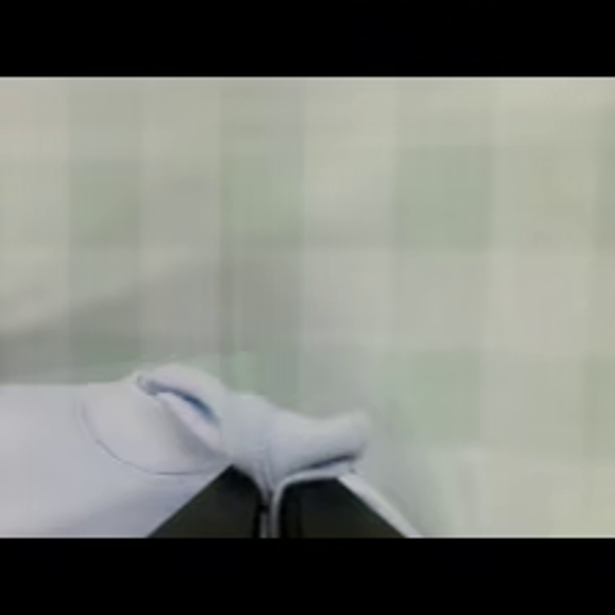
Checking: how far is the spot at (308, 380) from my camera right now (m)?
0.291 m

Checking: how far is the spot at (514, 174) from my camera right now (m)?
0.261 m

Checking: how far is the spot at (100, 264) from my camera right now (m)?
0.316 m

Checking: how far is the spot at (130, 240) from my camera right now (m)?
0.311 m

